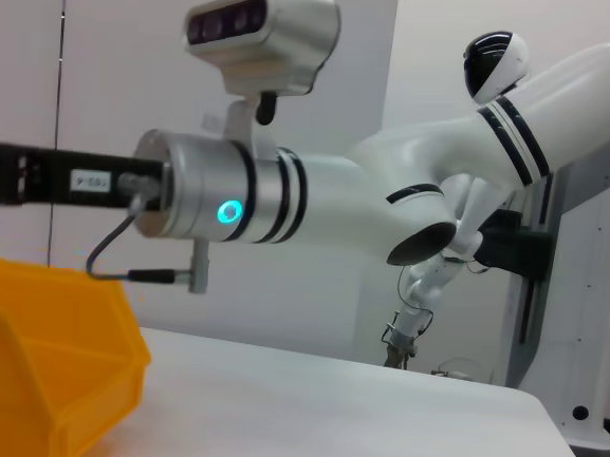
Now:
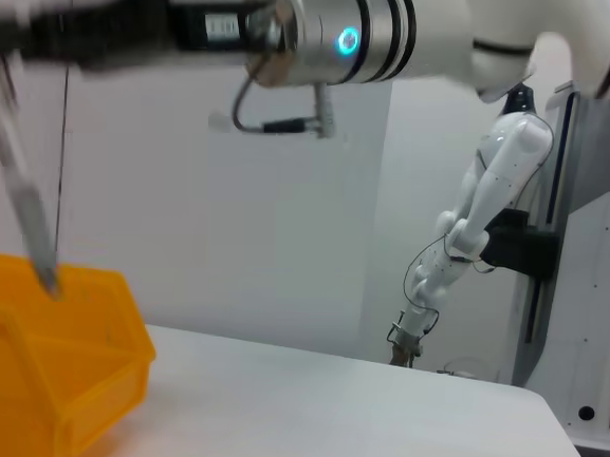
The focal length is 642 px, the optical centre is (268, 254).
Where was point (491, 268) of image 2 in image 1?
[484, 269]
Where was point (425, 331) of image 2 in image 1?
[419, 332]
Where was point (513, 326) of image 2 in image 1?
[507, 327]
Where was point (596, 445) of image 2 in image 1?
[591, 445]
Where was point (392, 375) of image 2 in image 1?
[384, 377]
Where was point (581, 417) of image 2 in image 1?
[576, 417]
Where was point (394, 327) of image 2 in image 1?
[389, 328]
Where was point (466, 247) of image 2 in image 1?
[460, 248]
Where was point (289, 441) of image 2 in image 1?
[284, 445]
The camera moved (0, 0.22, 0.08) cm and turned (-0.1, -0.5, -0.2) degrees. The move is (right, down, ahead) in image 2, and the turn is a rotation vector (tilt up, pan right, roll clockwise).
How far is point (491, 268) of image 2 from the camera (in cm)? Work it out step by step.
Match in image 1: (484, 269)
Lens distortion: small
Without the rotation = (484, 269) rotated by (0.1, 0.5, 0.2) degrees = (490, 269)
Disparity in x = 490 − 491 = -1 px, too small to triangulate
Estimated depth ≈ 236.8 cm
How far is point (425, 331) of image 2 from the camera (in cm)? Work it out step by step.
Match in image 1: (419, 332)
Lens distortion: small
Without the rotation = (419, 332) rotated by (0.1, 0.5, 0.2) degrees = (425, 332)
Disparity in y = 332 − 331 = 1 px, too small to triangulate
Estimated depth ≈ 197.1 cm
